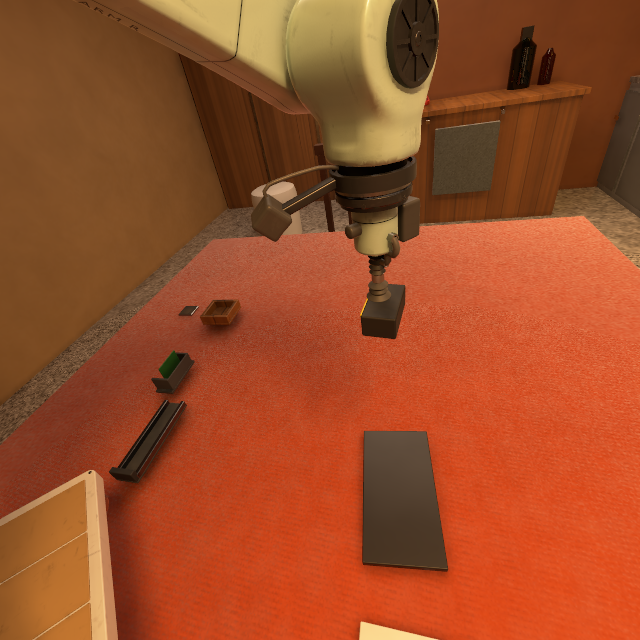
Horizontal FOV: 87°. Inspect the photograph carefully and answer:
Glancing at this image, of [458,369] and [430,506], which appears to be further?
[458,369]

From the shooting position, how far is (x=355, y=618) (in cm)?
48.5

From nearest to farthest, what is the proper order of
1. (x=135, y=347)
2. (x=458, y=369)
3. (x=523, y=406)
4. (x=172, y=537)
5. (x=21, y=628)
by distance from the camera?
(x=21, y=628) → (x=172, y=537) → (x=523, y=406) → (x=458, y=369) → (x=135, y=347)

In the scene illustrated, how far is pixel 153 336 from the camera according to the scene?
114.2 cm

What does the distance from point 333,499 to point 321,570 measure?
0.366 ft

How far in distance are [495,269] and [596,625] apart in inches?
37.00

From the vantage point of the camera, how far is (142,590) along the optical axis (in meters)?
0.554

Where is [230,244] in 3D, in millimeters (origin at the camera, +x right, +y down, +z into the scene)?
(-454, -383, 1691)

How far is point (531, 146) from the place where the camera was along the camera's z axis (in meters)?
2.815

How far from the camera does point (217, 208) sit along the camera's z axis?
4.624 m

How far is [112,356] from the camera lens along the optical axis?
108.7cm

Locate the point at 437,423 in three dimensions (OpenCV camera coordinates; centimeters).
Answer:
(25.1, 22.1, 71.4)

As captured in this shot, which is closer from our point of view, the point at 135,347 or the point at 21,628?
the point at 21,628

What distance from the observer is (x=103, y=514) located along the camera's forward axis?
47.0 cm

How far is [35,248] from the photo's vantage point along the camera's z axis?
7.778ft

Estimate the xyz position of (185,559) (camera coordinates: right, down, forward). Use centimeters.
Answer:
(-23.4, 41.7, 58.1)

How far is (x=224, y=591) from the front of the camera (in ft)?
1.756

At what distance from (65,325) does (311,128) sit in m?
3.280

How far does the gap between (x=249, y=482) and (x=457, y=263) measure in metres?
0.994

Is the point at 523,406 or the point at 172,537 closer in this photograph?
the point at 172,537

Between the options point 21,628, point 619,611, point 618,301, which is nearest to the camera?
point 21,628

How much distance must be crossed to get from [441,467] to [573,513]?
207mm

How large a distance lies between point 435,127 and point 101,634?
3435mm
